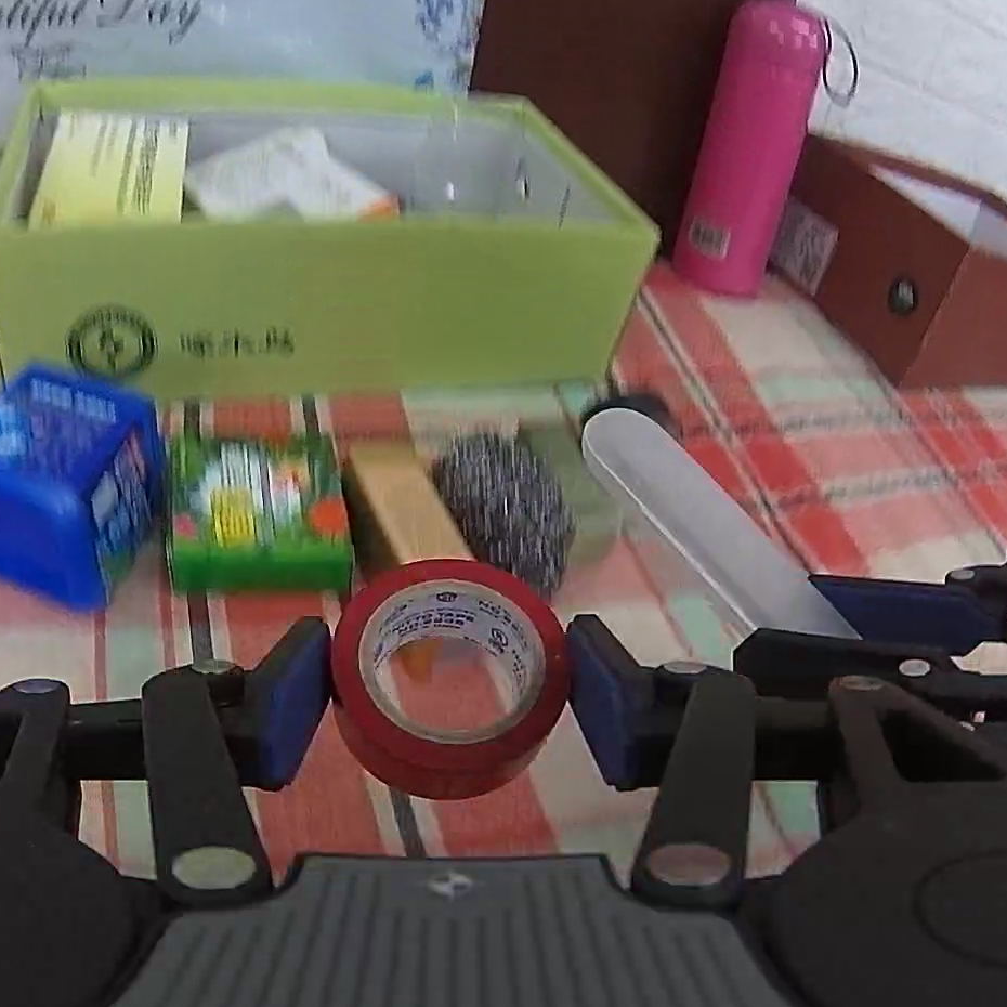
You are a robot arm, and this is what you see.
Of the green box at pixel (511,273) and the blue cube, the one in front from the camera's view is the blue cube.
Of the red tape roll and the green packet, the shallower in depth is the red tape roll.
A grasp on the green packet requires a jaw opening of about 0.060 m.
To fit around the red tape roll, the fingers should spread 0.041 m.
